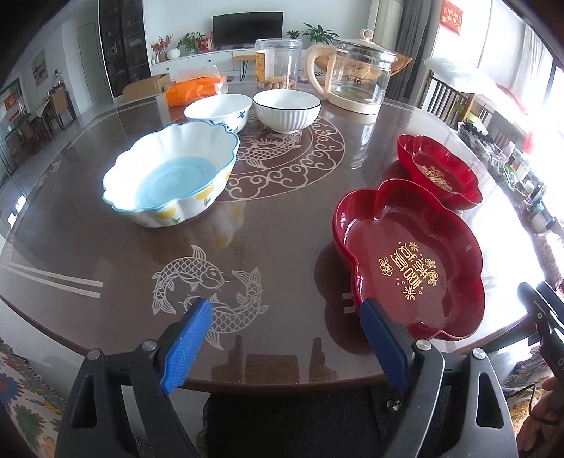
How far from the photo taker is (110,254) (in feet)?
0.636

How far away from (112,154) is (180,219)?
12.02 inches

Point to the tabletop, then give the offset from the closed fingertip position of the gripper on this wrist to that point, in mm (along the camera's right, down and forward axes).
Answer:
(275, 226), offset (-10, -52, 97)

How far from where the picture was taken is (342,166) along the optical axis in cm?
29.3

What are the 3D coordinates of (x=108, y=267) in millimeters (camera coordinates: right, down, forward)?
(-200, 29, 184)

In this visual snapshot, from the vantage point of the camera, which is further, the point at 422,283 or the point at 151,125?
the point at 151,125

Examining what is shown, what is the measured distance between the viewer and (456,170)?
30.5 centimetres

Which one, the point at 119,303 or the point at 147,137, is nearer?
the point at 119,303

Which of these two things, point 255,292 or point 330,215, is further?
point 330,215

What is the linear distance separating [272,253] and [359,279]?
0.090 m

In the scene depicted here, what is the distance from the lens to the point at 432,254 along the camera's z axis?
7.96 inches

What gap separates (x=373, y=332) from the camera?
3.72 inches

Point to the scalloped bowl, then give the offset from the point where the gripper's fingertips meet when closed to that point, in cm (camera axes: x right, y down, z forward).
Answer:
(169, 176), offset (-15.4, -12.3, 12.1)

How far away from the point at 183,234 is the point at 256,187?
0.103m

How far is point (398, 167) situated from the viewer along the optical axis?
1.021 ft

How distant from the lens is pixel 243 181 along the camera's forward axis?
10.34 inches

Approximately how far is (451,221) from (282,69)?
0.478m

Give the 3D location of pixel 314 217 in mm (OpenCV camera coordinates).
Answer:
(32, -28, 237)

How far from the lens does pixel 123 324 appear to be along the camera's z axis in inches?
6.11
